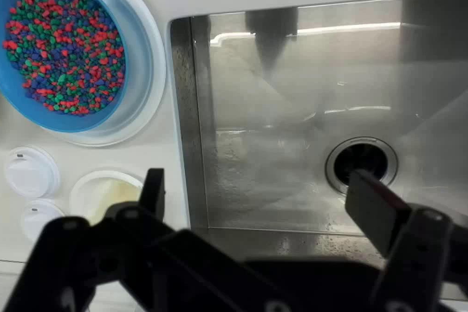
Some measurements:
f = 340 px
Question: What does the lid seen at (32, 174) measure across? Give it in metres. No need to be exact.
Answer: approximately 0.09 metres

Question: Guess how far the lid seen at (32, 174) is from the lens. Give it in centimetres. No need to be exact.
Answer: approximately 52 centimetres

